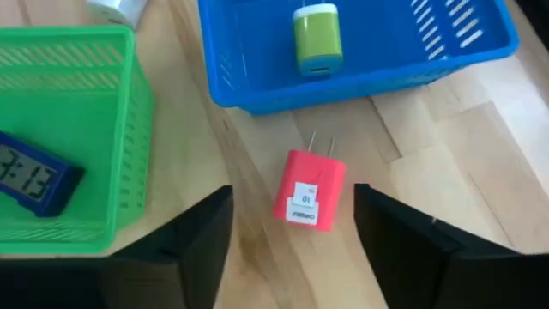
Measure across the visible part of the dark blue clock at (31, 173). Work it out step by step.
Physical size ~ 3.6 cm
Edge pixels: (18, 203), (43, 149)
Apparent size = sqrt((43 - 18)**2 + (203 - 149)**2) = 60 px
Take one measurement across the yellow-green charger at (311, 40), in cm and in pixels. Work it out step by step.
Physical size ~ 2.7 cm
Edge pixels: (295, 42), (339, 37)
Apparent size = sqrt((339 - 295)**2 + (42 - 37)**2) = 44 px
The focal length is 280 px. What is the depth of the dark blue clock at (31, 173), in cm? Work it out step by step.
Depth = focal length * physical size / apparent size = 280 * 3.6 / 60 = 16.8 cm
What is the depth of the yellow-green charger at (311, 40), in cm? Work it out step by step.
Depth = focal length * physical size / apparent size = 280 * 2.7 / 44 = 17.2 cm
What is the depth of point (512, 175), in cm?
18.1
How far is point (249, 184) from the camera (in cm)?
18.6
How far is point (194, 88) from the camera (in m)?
0.200
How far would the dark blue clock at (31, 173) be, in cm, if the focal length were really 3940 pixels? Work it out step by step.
Depth = focal length * physical size / apparent size = 3940 * 3.6 / 60 = 236.4 cm
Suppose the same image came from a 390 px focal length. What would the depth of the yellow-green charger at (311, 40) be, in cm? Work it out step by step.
Depth = focal length * physical size / apparent size = 390 * 2.7 / 44 = 23.9 cm
